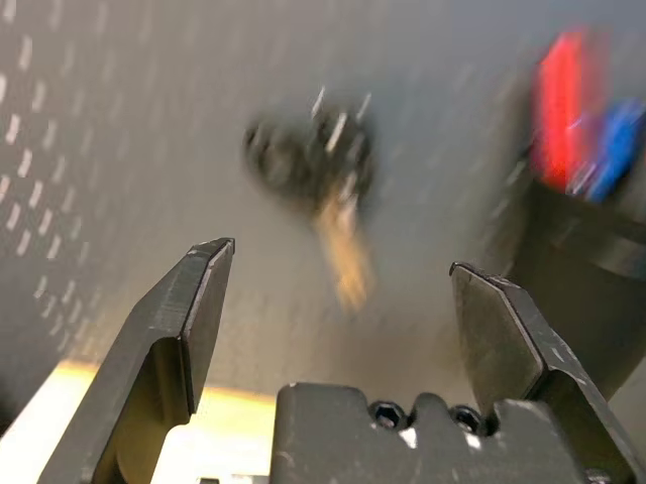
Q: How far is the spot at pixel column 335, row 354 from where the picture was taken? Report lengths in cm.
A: 34.6 cm
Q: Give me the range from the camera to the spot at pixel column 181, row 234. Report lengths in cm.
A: 28.4 cm
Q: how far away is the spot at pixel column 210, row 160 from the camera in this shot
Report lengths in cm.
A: 24.7 cm
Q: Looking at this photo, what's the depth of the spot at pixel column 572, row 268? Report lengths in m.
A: 0.160 m
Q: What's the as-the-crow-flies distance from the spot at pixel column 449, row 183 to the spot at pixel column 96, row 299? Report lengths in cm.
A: 29.6 cm
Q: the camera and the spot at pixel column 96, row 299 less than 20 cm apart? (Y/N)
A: N
